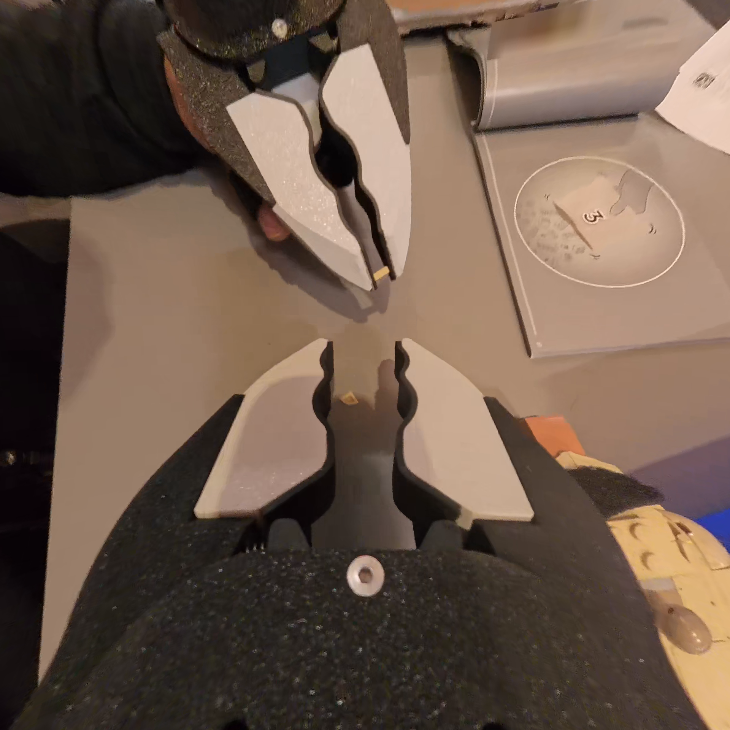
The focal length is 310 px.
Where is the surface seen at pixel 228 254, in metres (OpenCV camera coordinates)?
(-0.098, -0.079, 0.220)

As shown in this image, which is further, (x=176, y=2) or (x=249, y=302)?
(x=249, y=302)

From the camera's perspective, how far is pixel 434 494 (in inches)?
2.62

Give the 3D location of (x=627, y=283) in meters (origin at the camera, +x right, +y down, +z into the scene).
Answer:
(0.165, -0.051, 0.192)

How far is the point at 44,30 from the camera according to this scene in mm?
185

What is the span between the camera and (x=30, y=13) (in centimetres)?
18.6

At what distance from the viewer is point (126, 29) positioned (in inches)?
7.04

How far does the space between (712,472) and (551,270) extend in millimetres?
136

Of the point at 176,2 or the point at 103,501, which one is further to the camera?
the point at 103,501

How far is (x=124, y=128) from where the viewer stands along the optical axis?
21.2 cm

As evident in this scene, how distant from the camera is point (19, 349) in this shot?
186mm

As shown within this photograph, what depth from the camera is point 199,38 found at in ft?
0.38

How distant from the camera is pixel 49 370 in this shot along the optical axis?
19.8cm

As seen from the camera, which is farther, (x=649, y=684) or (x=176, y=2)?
(x=176, y=2)

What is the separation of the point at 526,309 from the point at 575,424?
7.2cm

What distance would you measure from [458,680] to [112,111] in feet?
1.06

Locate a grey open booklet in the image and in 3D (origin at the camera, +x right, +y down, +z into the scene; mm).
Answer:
(592, 237), at (152, -85, 204)

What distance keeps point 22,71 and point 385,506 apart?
0.34 m
